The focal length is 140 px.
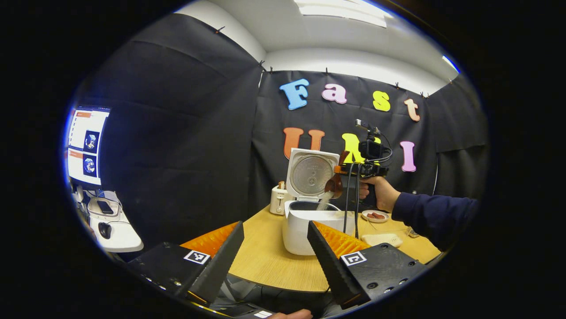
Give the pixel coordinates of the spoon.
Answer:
(334,184)

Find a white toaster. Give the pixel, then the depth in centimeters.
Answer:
(278, 200), 73.0 centimeters

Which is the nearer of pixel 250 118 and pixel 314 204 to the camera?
pixel 314 204

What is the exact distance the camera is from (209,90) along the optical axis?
2.187 ft

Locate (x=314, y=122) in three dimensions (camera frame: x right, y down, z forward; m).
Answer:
(0.259, -0.367, 1.076)

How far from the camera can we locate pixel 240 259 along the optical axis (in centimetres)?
30.4

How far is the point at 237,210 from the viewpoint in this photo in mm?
1007

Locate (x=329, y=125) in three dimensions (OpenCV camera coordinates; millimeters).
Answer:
(376, -338, 1057)

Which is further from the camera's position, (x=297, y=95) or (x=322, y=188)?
(x=297, y=95)

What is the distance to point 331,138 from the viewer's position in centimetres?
105.0

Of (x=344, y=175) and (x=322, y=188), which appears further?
(x=322, y=188)

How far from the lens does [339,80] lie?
1028 mm

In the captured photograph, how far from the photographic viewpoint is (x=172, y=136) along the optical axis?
21.03 inches

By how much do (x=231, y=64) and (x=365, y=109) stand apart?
1164 mm

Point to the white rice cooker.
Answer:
(296, 232)

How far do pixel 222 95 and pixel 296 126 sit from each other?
627 mm

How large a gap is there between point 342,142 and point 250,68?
1052 mm

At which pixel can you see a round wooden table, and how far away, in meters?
(265, 261), 0.315 meters

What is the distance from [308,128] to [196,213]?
1.058 metres

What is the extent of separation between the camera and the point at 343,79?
3.345 feet

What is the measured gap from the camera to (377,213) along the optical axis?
2.476 feet
